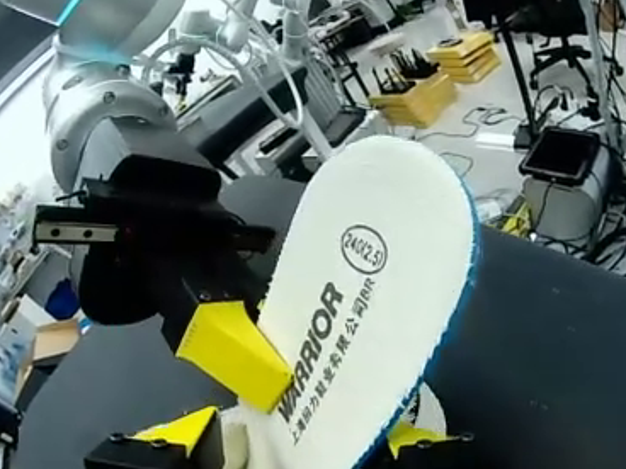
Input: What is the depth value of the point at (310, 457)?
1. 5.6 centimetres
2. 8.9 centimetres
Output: 2. 8.9 centimetres
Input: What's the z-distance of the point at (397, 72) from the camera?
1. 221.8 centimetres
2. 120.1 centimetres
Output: 1. 221.8 centimetres
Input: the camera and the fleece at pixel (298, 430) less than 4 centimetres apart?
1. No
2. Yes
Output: 1. No
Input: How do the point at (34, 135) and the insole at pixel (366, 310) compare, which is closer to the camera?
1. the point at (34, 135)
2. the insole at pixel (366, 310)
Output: 2. the insole at pixel (366, 310)
